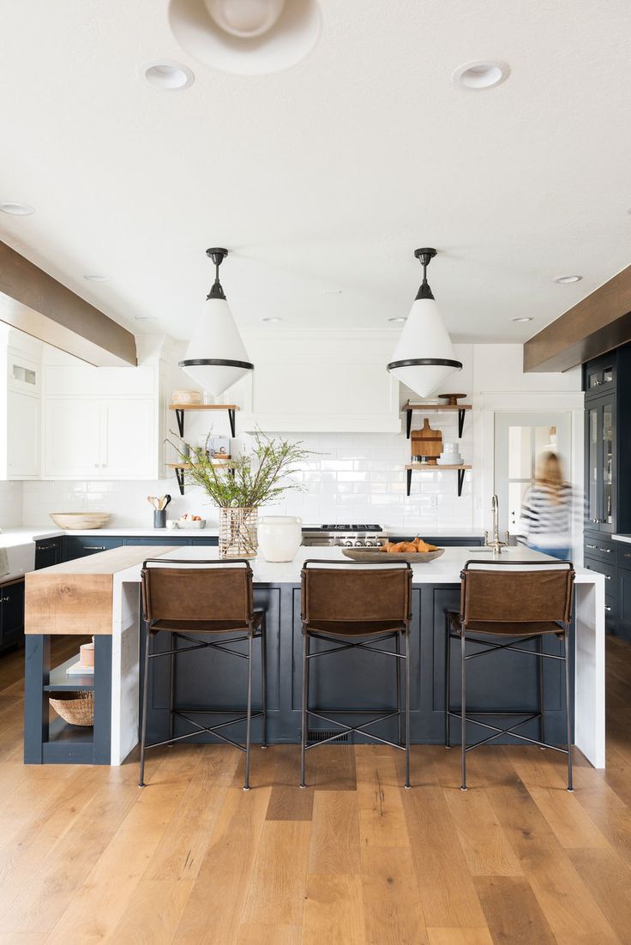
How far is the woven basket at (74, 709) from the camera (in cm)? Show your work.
Endpoints: (49, 706), (93, 706)
Physical size ~ 22.1 cm
Apparent size = 93 - 49 = 44 px
Focal length ~ 700 px
Depth = focal length * physical size / apparent size = 700 * 22.1 / 44 = 351.6 cm
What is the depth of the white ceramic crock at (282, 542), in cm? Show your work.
Endpoints: (279, 515), (279, 563)
Physical size ~ 24.7 cm
Apparent size = 563 - 515 = 48 px
Depth = focal length * physical size / apparent size = 700 * 24.7 / 48 = 360.2 cm
